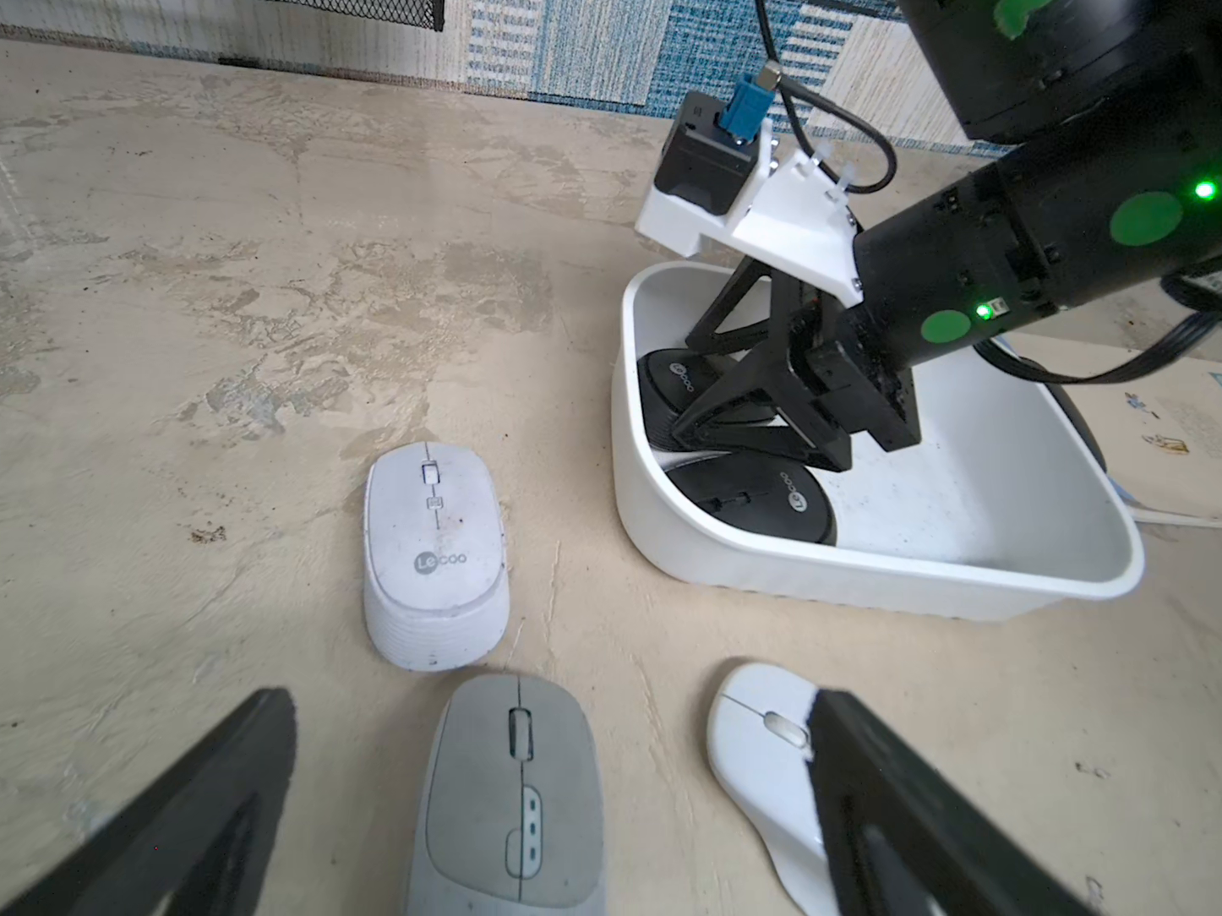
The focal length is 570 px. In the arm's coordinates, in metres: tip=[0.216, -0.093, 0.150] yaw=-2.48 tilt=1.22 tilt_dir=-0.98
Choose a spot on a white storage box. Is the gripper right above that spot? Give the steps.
White storage box: pixel (986, 525)
Going straight down, the gripper lands at: (490, 820)
Gap right in the image ≈ 0.270 m
Gap up in the image ≈ 0.138 m
Image right, in the arm's axes = (cos(yaw), sin(yaw)) = (cos(-2.48), sin(-2.48)) = (-0.789, -0.614)
Image up, in the arm's axes = (-sin(yaw), cos(yaw)) = (0.614, -0.789)
Move = gap right * image right + gap up * image up = 0.270 * (-0.789, -0.614) + 0.138 * (0.614, -0.789) = (-0.128, -0.275) m
Target = tip + move = (0.216, -0.093) + (-0.128, -0.275) = (0.088, -0.368) m
Distance to move = sqrt((-0.128)^2 + (-0.275)^2) = 0.303 m
Lined up (within 0.02 m)? 0.303 >= 0.02, so no
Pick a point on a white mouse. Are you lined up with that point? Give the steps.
White mouse: pixel (434, 531)
Going straight down, the gripper lands at: (490, 820)
Gap right in the image ≈ -0.030 m
Gap up in the image ≈ 0.089 m
Image right, in the arm's axes = (cos(yaw), sin(yaw)) = (cos(-2.48), sin(-2.48)) = (-0.789, -0.614)
Image up, in the arm's axes = (-sin(yaw), cos(yaw)) = (0.614, -0.789)
Move = gap right * image right + gap up * image up = -0.030 * (-0.789, -0.614) + 0.089 * (0.614, -0.789) = (0.078, -0.052) m
Target = tip + move = (0.216, -0.093) + (0.078, -0.052) = (0.294, -0.145) m
Distance to move = sqrt(0.078^2 + (-0.052)^2) = 0.094 m
Lined up (within 0.02 m)? 0.094 >= 0.02, so no
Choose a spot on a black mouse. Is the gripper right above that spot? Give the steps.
Black mouse: pixel (761, 493)
Going straight down, the gripper lands at: (490, 820)
Gap right in the image ≈ 0.115 m
Gap up in the image ≈ 0.121 m
Image right, in the arm's axes = (cos(yaw), sin(yaw)) = (cos(-2.48), sin(-2.48)) = (-0.789, -0.614)
Image up, in the arm's axes = (-sin(yaw), cos(yaw)) = (0.614, -0.789)
Move = gap right * image right + gap up * image up = 0.115 * (-0.789, -0.614) + 0.121 * (0.614, -0.789) = (-0.016, -0.166) m
Target = tip + move = (0.216, -0.093) + (-0.016, -0.166) = (0.200, -0.259) m
Distance to move = sqrt((-0.016)^2 + (-0.166)^2) = 0.167 m
Lined up (within 0.02 m)? 0.167 >= 0.02, so no
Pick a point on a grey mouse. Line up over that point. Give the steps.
Grey mouse: pixel (513, 814)
Going straight down, the gripper lands at: (490, 820)
Gap right in the image ≈ 0.006 m
Gap up in the image ≈ 0.001 m
Image right, in the arm's axes = (cos(yaw), sin(yaw)) = (cos(-2.48), sin(-2.48)) = (-0.789, -0.614)
Image up, in the arm's axes = (-sin(yaw), cos(yaw)) = (0.614, -0.789)
Move = gap right * image right + gap up * image up = 0.006 * (-0.789, -0.614) + 0.001 * (0.614, -0.789) = (-0.004, -0.004) m
Target = tip + move = (0.216, -0.093) + (-0.004, -0.004) = (0.212, -0.097) m
Distance to move = sqrt((-0.004)^2 + (-0.004)^2) = 0.006 m
Already lined up (within 0.02 m)? 0.006 < 0.02, so yes
